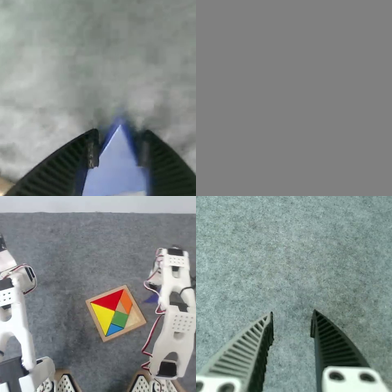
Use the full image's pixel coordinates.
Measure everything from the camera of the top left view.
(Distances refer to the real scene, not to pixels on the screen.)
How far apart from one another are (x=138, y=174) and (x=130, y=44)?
0.217ft

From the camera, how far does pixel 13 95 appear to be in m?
0.116

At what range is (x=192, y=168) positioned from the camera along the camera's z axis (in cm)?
13.3

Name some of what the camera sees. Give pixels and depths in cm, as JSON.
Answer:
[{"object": "dark blue triangle", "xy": [116, 165], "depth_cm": 12.3}]

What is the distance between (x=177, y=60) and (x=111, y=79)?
0.096 ft

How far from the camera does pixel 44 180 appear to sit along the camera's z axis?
0.302 feet

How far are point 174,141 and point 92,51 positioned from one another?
6.3cm

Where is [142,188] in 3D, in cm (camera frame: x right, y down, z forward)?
(2.4, 4.8, 13.0)

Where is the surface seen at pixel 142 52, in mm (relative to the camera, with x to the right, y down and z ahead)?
(19, -19, 101)

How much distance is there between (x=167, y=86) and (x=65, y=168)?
0.056 metres

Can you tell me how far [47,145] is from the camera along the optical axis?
0.429 feet

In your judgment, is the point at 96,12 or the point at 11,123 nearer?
the point at 96,12

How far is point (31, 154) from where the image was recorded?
135 millimetres

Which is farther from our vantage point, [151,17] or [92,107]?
[92,107]

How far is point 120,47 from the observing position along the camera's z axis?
0.101 m

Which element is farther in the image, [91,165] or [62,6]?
[91,165]

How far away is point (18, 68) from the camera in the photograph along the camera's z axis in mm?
108

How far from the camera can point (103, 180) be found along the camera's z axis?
130 millimetres
